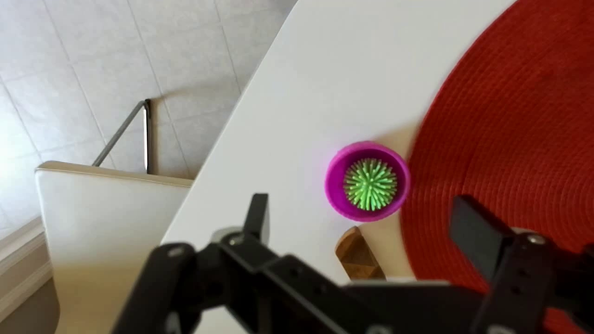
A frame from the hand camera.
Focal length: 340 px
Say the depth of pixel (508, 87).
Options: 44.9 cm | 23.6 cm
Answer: 23.6 cm
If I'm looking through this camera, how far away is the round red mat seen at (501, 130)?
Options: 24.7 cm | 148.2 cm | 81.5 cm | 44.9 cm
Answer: 24.7 cm
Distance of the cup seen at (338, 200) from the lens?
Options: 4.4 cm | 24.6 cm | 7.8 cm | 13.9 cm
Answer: 24.6 cm
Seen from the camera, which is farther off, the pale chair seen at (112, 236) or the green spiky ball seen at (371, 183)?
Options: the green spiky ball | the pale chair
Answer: the pale chair
